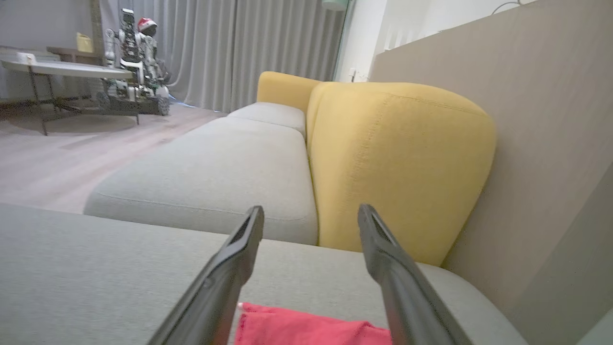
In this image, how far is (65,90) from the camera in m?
2.375

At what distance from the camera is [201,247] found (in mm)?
367

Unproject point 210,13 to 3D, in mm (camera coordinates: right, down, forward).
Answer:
(-1269, -2356, 3040)

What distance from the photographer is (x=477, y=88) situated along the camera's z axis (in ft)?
1.907

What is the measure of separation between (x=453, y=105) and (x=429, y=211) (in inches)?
8.37

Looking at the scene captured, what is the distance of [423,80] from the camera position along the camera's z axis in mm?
864

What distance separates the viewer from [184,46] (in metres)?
3.205

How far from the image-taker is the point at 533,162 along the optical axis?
0.408 metres

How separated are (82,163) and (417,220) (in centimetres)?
175.4

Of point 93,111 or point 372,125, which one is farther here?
point 93,111

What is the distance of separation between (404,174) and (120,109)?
2.951 m

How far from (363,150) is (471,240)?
0.319 meters

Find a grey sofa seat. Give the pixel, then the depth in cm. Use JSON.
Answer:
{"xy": [95, 268], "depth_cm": 28.8}

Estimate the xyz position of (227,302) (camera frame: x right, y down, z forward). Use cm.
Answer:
(-2.3, 3.2, 6.9)

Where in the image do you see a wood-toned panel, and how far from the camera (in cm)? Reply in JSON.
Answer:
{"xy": [527, 95], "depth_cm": 43.8}

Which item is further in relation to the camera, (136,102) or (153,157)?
(136,102)

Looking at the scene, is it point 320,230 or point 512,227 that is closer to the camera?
point 512,227

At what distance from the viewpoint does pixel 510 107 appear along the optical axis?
1.551 feet

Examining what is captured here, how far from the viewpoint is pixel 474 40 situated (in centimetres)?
61.6
